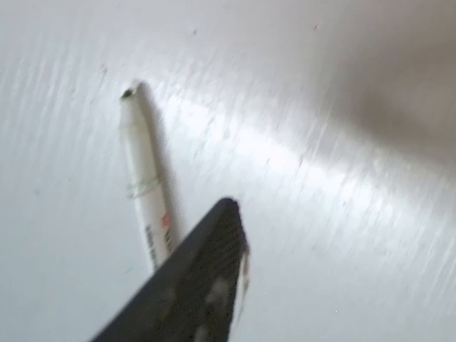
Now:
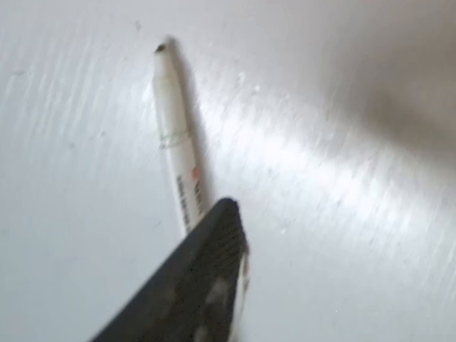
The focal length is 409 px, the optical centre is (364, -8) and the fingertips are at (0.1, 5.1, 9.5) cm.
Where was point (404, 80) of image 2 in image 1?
[393, 80]
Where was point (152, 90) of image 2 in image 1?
[120, 137]
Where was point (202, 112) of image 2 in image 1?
[175, 144]
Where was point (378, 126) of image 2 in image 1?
[367, 129]
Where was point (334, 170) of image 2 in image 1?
[323, 173]
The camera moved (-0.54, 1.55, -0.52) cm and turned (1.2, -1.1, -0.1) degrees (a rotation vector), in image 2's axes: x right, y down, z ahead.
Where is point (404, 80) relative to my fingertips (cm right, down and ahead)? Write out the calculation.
Same point in image 1: (393, 80)
Lens distortion: small
Without the rotation = (393, 80) rotated by (-1.2, 1.1, 0.1) degrees = (401, 89)
Parallax in y = 89 - 80 = 9 px, too small to triangulate
Depth ≈ 13.8 cm
Right of the camera ≈ 1.4 cm
Down from the camera ≈ 2.8 cm
From the fingertips = (right, down, depth) - fingertips = (1.4, 2.8, 13.8) - (0.1, 5.1, 9.5) = (1.3, -2.3, 4.3) cm
Would the fingertips close on that exact spot? no
